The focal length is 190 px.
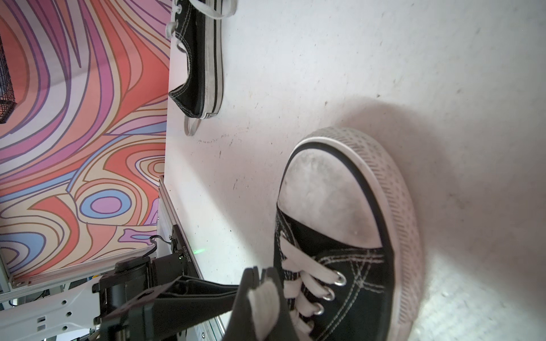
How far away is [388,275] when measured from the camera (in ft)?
0.305

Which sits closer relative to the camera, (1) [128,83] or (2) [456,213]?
(2) [456,213]

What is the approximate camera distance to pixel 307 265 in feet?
0.374

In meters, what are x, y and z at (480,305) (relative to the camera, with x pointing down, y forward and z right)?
(0.057, 0.087, 0.098)

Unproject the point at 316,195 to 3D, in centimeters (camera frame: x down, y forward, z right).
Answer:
(1.3, 11.0, 3.1)

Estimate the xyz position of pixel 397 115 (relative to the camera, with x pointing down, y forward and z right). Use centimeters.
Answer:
(-2.8, 10.5, 7.4)

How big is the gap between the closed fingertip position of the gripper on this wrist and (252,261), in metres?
0.145

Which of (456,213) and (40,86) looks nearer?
(456,213)

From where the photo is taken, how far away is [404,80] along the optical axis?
0.101m

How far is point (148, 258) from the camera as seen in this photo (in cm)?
38.2

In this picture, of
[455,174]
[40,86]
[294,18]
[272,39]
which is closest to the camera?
[455,174]

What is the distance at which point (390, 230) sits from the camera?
0.091 metres

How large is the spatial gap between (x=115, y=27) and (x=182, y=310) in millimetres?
562

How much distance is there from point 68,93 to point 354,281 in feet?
2.063

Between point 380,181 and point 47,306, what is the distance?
467mm

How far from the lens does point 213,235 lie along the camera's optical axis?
316mm

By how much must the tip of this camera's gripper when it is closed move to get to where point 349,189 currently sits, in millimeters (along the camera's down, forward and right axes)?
(-42, 3, 43)

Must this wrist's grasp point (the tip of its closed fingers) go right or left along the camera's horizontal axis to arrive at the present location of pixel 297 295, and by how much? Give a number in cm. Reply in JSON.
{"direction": "right", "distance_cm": 2.0}

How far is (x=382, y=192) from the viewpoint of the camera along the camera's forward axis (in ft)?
0.300

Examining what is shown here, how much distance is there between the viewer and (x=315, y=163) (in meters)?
0.110

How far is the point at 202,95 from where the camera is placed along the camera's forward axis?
0.825 feet

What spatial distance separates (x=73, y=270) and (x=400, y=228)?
841 mm

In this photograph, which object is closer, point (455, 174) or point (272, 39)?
point (455, 174)

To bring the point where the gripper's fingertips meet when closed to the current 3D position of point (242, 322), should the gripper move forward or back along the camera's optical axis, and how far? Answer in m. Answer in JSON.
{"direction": "back", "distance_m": 0.033}

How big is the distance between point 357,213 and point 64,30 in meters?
0.616

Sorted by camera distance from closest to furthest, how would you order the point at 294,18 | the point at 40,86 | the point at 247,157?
the point at 294,18, the point at 247,157, the point at 40,86

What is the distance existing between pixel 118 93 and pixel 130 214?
348mm
